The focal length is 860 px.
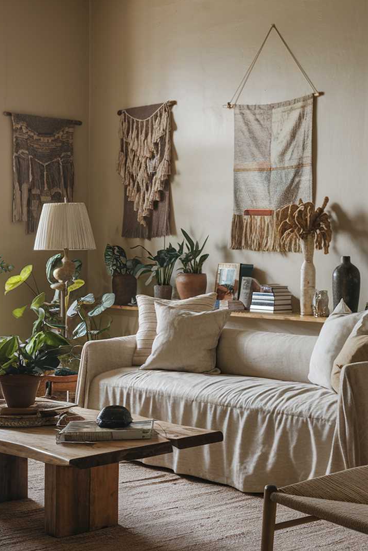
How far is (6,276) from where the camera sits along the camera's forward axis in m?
6.26

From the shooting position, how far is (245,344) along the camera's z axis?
4771 mm

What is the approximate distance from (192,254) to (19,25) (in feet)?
7.23

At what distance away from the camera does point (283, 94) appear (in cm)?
520

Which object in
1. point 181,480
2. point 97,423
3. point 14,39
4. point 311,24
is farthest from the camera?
point 14,39

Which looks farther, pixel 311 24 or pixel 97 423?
pixel 311 24

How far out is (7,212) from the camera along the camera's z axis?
6241 mm

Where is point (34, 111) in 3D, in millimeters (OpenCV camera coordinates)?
(-1110, -1219, 6379)

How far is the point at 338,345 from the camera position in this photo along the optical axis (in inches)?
161

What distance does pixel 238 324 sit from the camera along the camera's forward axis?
5479 mm

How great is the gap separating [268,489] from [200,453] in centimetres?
170

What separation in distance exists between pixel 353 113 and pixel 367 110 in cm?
9

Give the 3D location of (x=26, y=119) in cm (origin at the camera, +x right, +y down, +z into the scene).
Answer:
(-116, -115, 630)

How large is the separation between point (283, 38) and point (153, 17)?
1294 mm

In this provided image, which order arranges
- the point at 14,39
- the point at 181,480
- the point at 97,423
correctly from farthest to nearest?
the point at 14,39, the point at 181,480, the point at 97,423

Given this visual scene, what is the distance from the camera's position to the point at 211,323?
190 inches

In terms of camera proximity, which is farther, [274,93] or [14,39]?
[14,39]

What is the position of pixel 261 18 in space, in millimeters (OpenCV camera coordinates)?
(477, -1581, 5302)

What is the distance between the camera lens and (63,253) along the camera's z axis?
5901mm

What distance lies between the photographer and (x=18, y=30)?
20.5ft

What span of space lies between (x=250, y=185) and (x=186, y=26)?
1.26 m

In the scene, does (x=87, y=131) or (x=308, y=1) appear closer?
(x=308, y=1)

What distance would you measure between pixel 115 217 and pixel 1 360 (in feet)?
10.2
